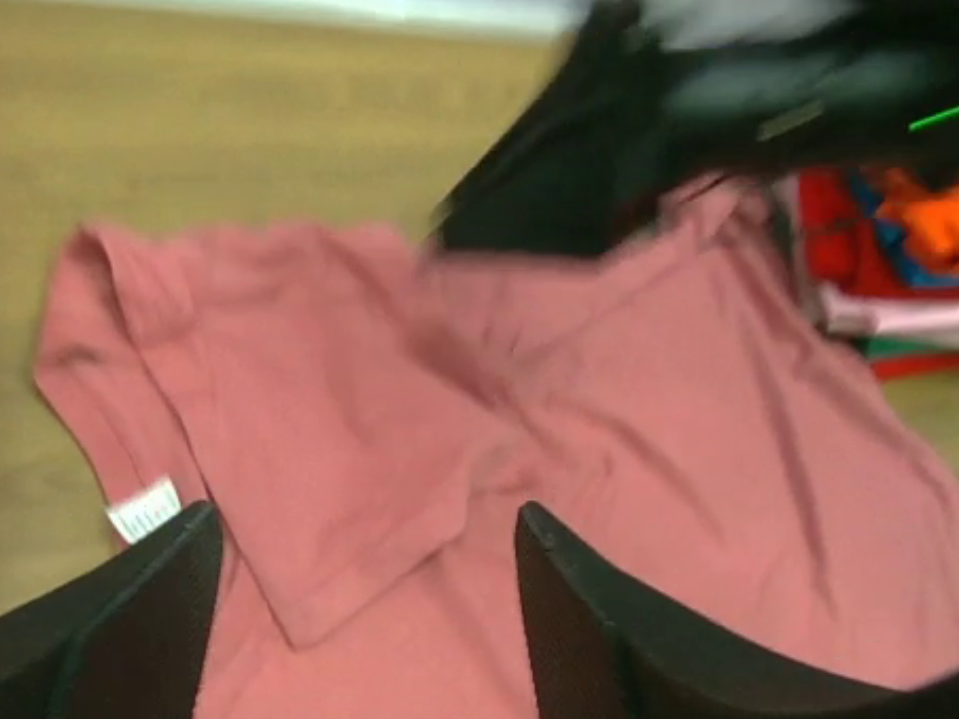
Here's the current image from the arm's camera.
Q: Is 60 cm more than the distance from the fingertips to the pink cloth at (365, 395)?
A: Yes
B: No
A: A
